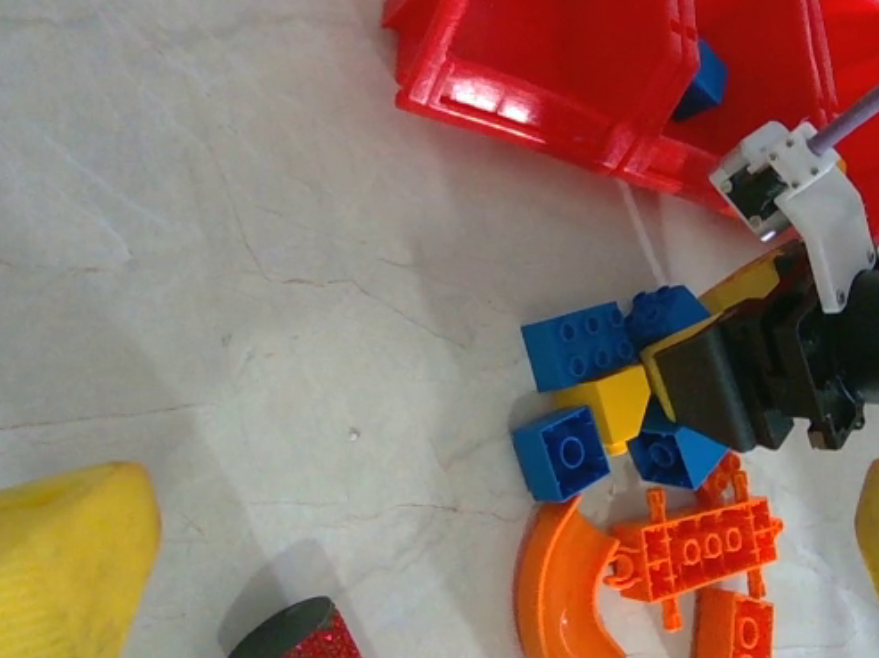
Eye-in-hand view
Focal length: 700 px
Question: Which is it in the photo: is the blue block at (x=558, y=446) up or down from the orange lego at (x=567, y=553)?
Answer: up

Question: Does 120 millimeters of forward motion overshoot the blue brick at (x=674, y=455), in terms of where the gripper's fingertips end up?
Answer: no

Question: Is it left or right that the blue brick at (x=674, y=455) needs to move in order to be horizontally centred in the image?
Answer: left

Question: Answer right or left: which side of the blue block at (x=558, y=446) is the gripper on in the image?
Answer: left

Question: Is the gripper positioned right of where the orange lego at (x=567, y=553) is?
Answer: no

